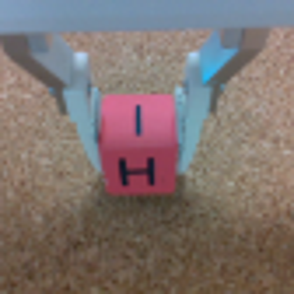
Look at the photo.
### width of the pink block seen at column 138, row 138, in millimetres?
Maybe 35 mm.

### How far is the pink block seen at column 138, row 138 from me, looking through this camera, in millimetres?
It's about 166 mm away.

